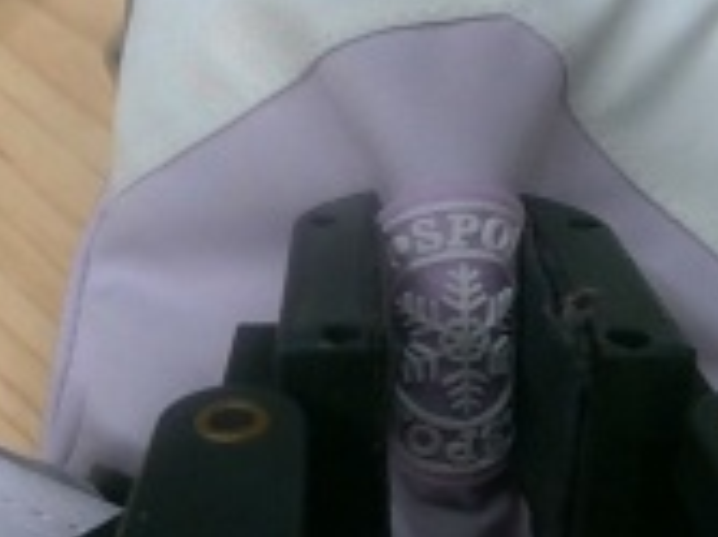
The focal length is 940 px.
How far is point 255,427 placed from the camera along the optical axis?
7.2 cm

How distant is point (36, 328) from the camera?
149 millimetres

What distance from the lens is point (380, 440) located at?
79mm

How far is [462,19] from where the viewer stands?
0.367ft

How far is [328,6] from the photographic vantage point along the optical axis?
100 millimetres

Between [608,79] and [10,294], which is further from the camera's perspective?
[10,294]

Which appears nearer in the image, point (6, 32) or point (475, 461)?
point (475, 461)

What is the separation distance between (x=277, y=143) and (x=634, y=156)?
41 mm

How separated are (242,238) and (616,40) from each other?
0.156ft

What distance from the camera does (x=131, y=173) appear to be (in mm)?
112

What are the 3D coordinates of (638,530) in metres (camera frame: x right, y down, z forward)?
(0.023, 0.022, 0.079)

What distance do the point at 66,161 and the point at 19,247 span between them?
1.7 centimetres

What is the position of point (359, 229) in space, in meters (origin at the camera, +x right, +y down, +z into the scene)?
(0.000, -0.004, 0.095)

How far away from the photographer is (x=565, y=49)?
0.339 ft

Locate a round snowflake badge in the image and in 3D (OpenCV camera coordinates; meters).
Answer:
(453,345), at (0.009, 0.008, 0.093)

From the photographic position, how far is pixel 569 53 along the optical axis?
0.340 ft

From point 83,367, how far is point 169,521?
6.0cm

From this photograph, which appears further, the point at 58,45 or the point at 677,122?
the point at 58,45
